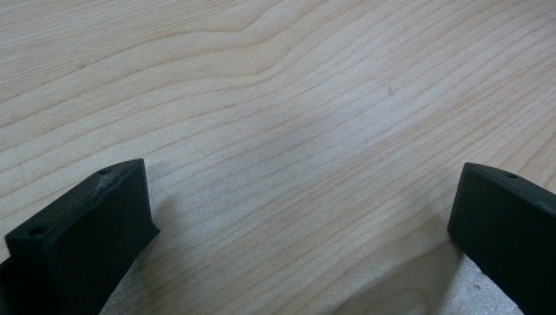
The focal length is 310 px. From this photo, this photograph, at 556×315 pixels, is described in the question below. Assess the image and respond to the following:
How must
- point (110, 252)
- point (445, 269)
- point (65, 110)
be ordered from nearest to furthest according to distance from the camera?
point (110, 252) < point (445, 269) < point (65, 110)

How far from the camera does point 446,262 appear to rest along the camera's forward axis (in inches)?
3.63

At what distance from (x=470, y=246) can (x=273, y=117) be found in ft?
0.237

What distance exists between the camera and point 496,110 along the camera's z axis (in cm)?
11.6

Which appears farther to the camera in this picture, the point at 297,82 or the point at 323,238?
the point at 297,82

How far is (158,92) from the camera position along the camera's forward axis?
11.7 cm

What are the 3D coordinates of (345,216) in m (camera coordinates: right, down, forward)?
(0.021, 0.019, 0.098)

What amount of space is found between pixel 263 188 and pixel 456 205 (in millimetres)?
56

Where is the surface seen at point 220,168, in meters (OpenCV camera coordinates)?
(-0.020, 0.004, 0.104)

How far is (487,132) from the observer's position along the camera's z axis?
112 millimetres

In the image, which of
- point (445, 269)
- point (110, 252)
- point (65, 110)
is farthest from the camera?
point (65, 110)

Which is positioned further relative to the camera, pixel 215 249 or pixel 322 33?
pixel 322 33

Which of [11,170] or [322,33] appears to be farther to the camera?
[322,33]

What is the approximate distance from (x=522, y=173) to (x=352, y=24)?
0.087 m

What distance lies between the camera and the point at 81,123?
0.110 meters

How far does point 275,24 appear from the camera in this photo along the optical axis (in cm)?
13.4

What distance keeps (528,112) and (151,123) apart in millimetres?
140

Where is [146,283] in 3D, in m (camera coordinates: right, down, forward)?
(-0.039, 0.037, 0.088)

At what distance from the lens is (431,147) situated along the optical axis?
10.9cm

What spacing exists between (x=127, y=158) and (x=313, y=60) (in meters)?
0.080

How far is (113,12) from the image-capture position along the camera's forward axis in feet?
0.446

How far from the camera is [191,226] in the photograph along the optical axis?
95mm

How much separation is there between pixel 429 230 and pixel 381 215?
0.050 ft
